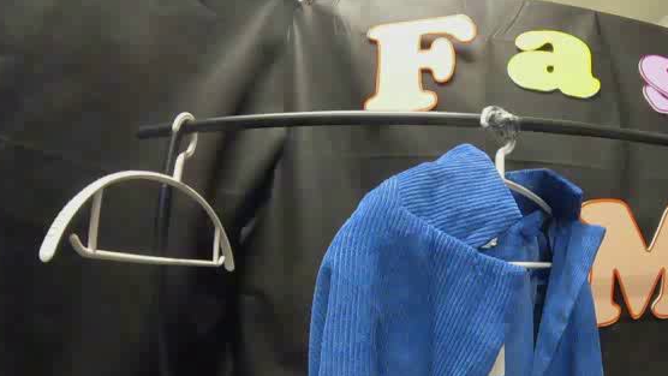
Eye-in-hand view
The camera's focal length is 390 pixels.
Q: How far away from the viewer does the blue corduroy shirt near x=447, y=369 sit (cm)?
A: 23.3
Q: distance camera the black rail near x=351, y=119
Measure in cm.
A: 41.5
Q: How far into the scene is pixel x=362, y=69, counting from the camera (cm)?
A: 94.9
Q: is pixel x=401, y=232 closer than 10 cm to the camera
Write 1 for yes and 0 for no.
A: 0
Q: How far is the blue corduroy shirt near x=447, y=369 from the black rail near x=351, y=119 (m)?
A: 0.299
